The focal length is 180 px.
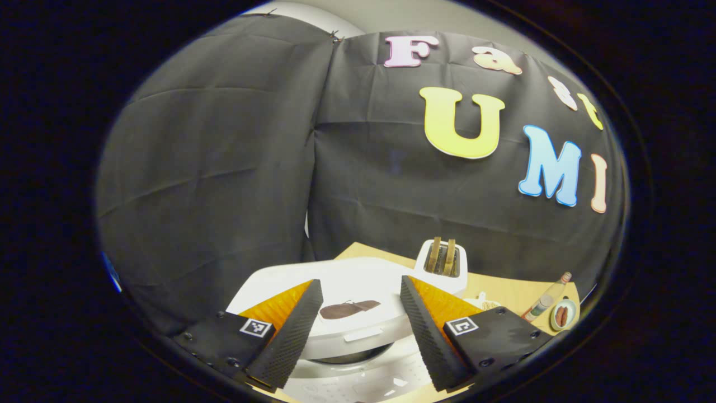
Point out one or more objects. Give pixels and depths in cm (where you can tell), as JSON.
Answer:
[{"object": "white toaster", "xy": [444, 262], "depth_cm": 41.0}, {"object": "white rice cooker", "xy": [358, 313]}]

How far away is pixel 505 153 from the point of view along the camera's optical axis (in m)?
0.504

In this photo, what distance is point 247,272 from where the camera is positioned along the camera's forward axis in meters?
0.706

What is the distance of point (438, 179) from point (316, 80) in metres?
0.865

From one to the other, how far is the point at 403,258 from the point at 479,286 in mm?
387

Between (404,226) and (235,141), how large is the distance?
0.853 m

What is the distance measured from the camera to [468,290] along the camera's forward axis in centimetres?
50.3

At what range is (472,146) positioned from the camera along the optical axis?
567 mm

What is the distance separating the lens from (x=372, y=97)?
70.2 centimetres

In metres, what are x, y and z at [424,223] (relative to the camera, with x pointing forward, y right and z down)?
(0.742, 0.293, 0.094)

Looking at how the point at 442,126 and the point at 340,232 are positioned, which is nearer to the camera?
the point at 442,126

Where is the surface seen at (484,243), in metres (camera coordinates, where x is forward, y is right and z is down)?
(0.619, 0.547, 0.192)

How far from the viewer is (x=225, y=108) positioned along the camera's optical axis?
0.468 m

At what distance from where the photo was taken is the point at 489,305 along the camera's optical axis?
1.274ft

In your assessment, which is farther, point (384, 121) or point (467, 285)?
point (384, 121)

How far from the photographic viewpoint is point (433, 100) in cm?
58.9

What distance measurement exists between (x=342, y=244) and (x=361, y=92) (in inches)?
36.25

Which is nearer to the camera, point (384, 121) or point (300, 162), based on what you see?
point (384, 121)
